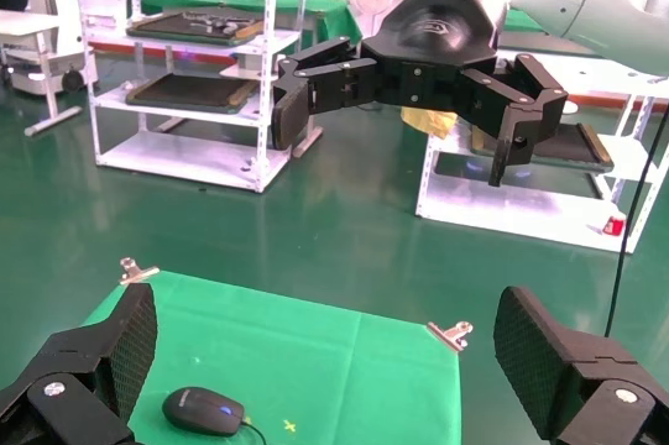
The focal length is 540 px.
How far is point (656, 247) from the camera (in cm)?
267.0
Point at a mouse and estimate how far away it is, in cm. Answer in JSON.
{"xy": [205, 413], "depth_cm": 71.3}
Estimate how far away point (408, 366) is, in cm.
85.1
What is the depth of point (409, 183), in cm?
314.5
